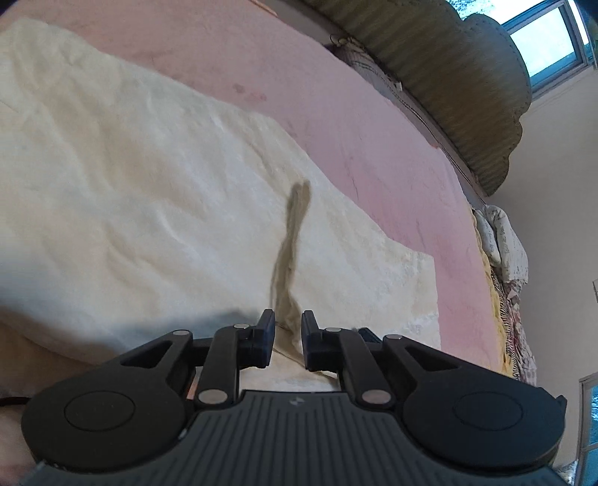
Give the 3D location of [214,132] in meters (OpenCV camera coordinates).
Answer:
(-0.066, -0.097, 0.207)

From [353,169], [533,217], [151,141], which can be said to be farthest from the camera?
[533,217]

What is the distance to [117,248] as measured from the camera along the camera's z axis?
0.137 m

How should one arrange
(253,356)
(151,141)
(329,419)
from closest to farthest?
(329,419) < (253,356) < (151,141)

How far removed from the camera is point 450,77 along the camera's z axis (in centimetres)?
115.2

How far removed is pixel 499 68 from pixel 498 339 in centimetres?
146.7

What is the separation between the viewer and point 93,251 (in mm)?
126

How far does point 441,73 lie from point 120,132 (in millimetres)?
1616

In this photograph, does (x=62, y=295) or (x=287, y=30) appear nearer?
(x=62, y=295)

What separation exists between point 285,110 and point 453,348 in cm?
43.9

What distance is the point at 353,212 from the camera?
0.909 ft

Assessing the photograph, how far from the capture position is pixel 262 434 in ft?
0.164

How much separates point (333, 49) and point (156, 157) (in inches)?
48.71

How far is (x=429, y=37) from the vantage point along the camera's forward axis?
0.982 metres

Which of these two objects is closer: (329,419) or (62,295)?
(329,419)

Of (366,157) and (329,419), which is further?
(366,157)

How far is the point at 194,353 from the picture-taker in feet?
0.305

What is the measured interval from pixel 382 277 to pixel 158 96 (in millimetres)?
260

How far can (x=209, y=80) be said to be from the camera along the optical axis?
257 millimetres

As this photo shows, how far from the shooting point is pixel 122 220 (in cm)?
14.4

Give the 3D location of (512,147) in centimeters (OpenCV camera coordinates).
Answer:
(155.8, -75.0, 145.5)

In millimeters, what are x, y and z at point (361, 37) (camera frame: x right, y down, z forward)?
(320, -1045, 1045)

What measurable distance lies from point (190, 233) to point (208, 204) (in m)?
0.027
